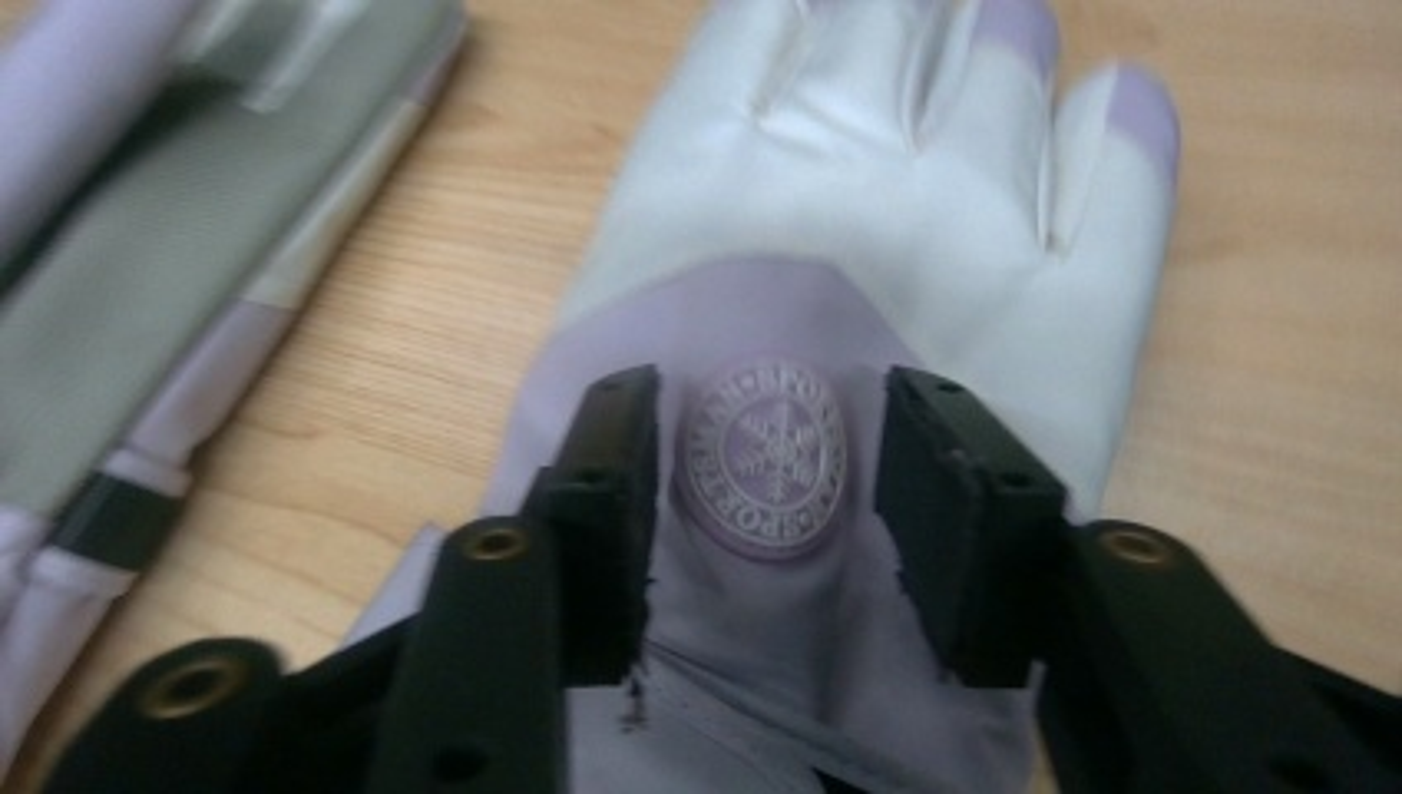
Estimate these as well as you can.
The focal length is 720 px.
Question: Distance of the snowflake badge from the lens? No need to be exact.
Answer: ~103 mm

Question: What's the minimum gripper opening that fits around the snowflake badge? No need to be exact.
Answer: ~23 mm

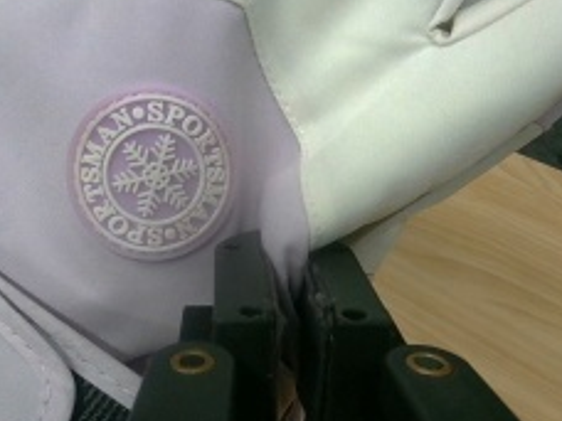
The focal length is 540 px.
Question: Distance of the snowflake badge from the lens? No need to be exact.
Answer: ~94 mm

